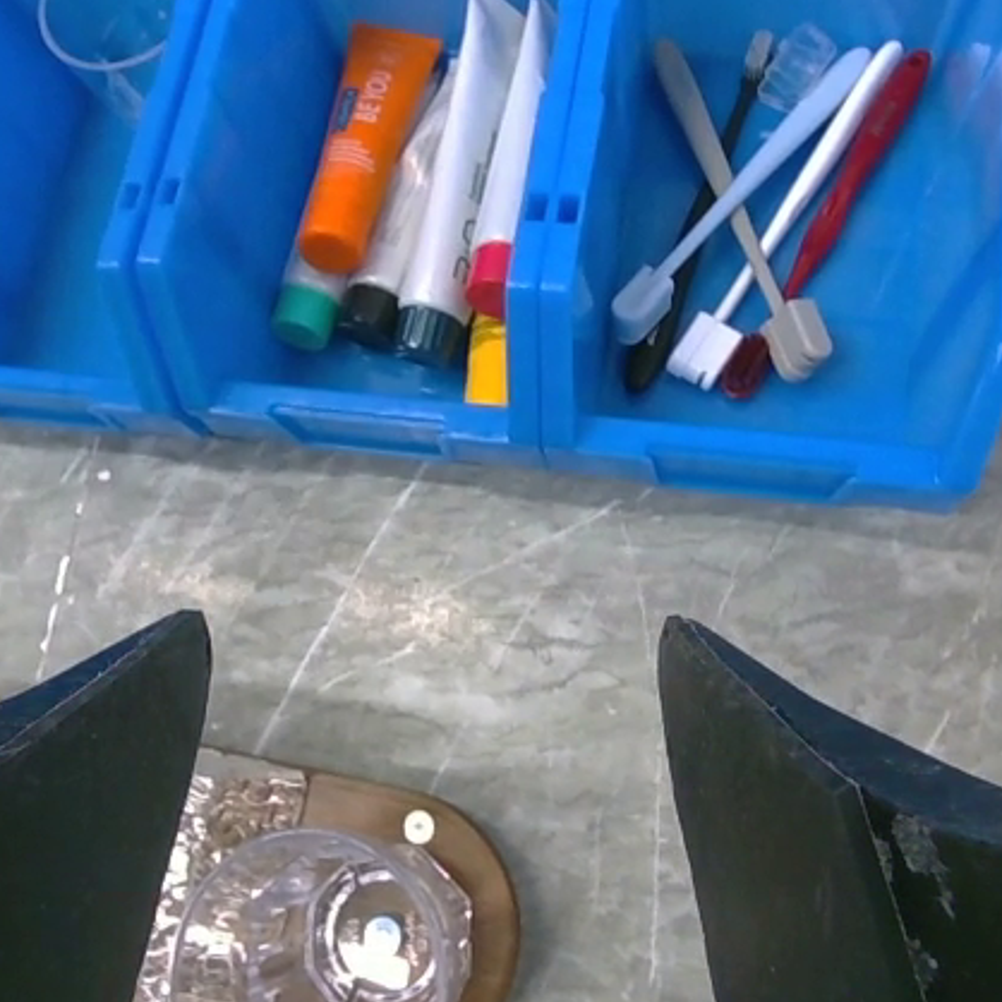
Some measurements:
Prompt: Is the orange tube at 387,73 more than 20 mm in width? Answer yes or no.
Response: yes

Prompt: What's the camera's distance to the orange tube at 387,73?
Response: 448 mm

